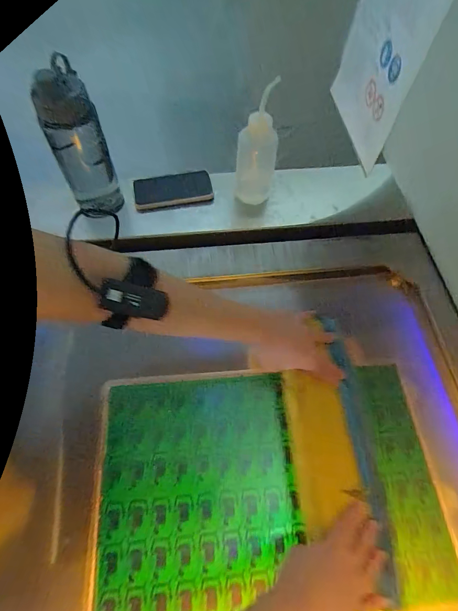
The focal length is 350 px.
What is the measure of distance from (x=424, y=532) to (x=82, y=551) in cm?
57.7

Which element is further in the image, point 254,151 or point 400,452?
point 254,151

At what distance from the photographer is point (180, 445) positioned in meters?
0.531

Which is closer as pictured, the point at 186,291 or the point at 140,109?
the point at 186,291

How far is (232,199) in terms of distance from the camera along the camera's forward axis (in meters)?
0.685

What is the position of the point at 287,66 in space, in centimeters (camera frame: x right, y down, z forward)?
(9.0, -36.7, 53.5)

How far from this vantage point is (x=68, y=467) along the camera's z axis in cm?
68.7

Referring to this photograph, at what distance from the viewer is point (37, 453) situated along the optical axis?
67.8 cm

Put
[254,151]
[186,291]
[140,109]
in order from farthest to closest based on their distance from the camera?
[140,109]
[254,151]
[186,291]

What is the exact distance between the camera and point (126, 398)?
556 millimetres

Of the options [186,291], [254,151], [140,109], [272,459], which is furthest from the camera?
[140,109]

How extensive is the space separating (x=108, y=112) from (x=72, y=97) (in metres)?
0.503

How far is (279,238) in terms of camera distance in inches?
27.06

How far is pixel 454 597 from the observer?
457 millimetres

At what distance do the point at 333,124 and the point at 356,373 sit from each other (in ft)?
1.548

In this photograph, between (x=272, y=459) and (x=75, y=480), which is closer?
(x=272, y=459)

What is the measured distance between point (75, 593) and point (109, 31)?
1067 mm

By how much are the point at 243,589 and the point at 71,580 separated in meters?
0.357

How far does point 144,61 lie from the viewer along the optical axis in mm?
755

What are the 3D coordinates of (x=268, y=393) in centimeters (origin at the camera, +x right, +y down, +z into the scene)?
(6.5, 14.3, 56.9)

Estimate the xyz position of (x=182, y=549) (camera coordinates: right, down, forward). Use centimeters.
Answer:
(-6.4, 33.1, 47.3)

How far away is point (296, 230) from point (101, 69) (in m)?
0.619

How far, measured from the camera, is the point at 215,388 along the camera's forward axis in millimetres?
577
